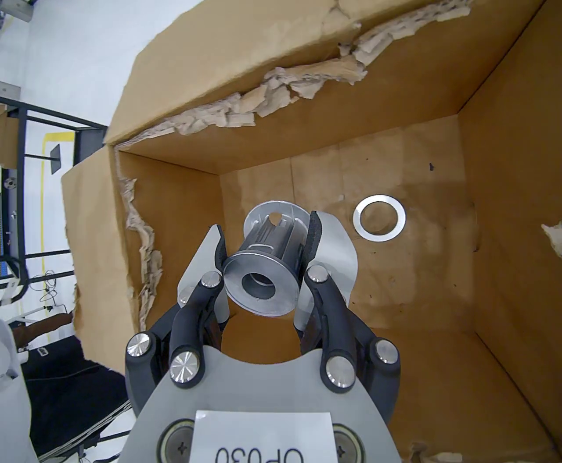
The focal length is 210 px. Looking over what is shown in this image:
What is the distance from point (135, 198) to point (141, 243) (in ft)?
0.149

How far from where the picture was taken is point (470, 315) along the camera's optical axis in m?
0.203

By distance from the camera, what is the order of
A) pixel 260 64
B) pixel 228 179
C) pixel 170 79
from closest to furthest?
pixel 260 64
pixel 170 79
pixel 228 179

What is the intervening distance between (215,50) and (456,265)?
0.958 ft

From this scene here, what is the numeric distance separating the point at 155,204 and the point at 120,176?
0.042 m

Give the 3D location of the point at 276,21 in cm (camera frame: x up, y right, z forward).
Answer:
(12.0, 0.5, 11.7)

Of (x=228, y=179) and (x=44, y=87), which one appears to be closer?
(x=228, y=179)

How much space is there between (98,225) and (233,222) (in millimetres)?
163

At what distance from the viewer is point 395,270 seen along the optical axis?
23.3 cm

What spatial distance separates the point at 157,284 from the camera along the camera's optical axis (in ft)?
0.719

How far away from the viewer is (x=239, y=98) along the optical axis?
5.67 inches

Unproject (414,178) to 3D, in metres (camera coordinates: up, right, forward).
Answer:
(0.049, 0.156, 0.217)

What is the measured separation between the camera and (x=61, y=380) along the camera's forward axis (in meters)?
0.638

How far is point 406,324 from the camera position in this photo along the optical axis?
23.2 centimetres

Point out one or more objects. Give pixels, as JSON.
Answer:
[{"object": "metal spool", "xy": [264, 272]}, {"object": "flat ring", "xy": [357, 218]}]

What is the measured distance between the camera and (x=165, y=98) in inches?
6.46

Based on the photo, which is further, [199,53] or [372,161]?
[372,161]

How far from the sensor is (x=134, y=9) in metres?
1.392
